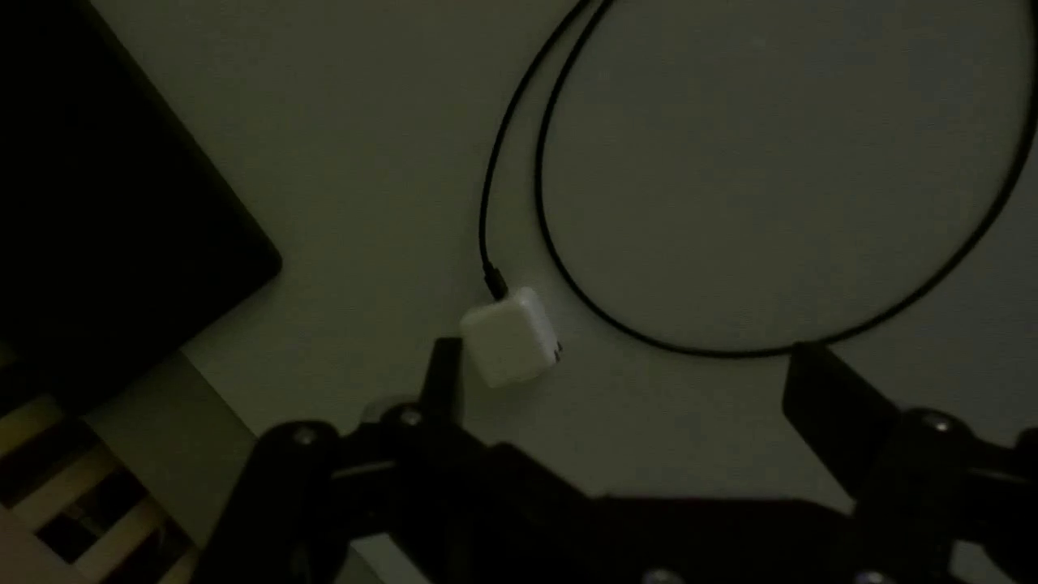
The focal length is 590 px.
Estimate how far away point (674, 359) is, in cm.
34.1
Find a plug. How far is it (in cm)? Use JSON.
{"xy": [507, 340], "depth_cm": 31.8}
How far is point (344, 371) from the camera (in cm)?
39.0
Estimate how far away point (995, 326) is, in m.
0.302
